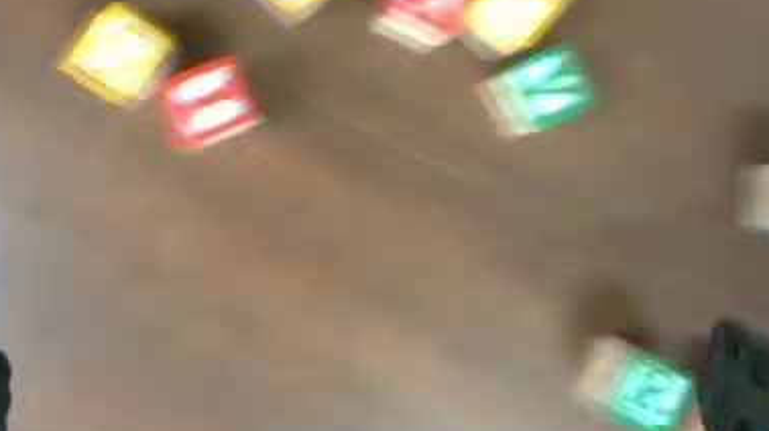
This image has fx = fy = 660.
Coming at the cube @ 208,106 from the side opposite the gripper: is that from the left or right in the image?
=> left
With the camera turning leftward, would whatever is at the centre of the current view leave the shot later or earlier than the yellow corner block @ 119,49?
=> earlier
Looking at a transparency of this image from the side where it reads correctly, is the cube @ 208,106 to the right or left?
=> left
